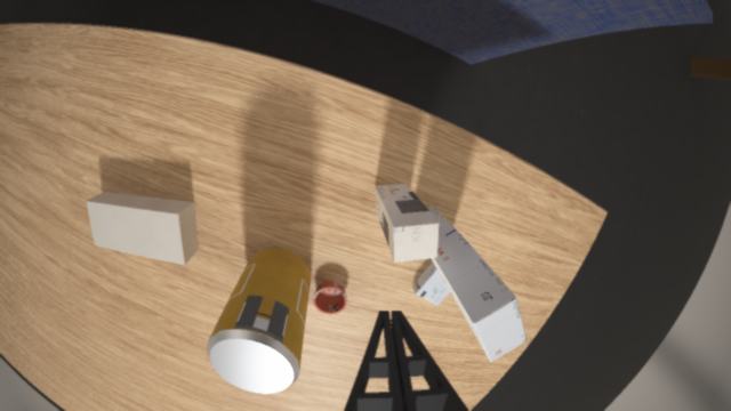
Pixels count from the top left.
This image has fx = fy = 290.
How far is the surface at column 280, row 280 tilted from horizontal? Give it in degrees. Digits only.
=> 90
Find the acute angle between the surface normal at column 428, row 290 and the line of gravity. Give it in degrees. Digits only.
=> 1
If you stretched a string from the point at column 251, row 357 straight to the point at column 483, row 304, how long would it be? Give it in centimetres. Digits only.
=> 14.2
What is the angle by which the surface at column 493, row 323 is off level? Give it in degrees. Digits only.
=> 0
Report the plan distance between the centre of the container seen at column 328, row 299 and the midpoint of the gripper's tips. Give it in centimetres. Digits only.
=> 10.7
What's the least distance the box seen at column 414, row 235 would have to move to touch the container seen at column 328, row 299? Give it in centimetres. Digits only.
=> 8.1
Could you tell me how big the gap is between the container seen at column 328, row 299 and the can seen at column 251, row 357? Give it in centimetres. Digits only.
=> 0.5
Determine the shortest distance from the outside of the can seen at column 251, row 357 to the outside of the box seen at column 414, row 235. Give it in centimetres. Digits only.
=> 8.3
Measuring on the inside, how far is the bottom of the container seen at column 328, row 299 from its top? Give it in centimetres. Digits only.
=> 1.2
